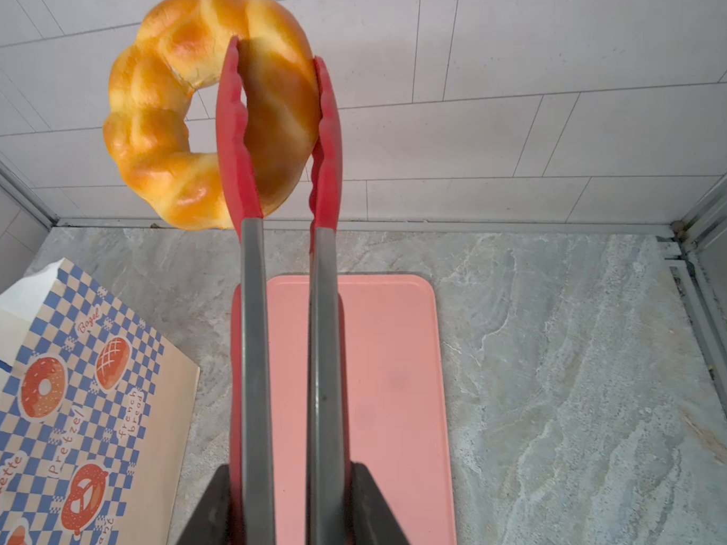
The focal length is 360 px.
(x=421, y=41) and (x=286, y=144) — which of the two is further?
(x=421, y=41)

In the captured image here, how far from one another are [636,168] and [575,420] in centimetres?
32.3

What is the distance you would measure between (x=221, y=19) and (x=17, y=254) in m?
0.877

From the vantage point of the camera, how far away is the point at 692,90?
1.570ft

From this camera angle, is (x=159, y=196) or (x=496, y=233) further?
(x=496, y=233)

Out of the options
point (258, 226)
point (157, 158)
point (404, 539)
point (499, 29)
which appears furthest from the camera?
point (499, 29)

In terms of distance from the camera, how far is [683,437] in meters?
0.466

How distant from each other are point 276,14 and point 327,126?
4.3 cm

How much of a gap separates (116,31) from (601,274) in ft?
2.366

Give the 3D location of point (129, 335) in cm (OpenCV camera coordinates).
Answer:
(-26.2, 6.6, 35.4)

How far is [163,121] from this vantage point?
123 mm

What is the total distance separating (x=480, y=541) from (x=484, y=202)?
0.435m

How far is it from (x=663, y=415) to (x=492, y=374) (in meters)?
0.173

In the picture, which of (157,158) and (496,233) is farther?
(496,233)

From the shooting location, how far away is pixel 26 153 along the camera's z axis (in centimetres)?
57.3

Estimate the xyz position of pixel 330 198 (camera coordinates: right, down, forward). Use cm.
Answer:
(-1.1, -2.0, 10.7)

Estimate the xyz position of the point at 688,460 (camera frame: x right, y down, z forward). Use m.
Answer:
(0.335, 0.187, 0.454)

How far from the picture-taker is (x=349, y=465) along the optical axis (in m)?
0.079

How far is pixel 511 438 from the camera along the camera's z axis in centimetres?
46.2

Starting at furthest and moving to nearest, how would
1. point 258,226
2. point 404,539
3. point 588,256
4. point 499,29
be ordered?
point 588,256, point 499,29, point 258,226, point 404,539

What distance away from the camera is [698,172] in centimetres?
56.3

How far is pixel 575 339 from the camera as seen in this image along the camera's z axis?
1.725 ft

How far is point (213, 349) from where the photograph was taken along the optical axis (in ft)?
1.714
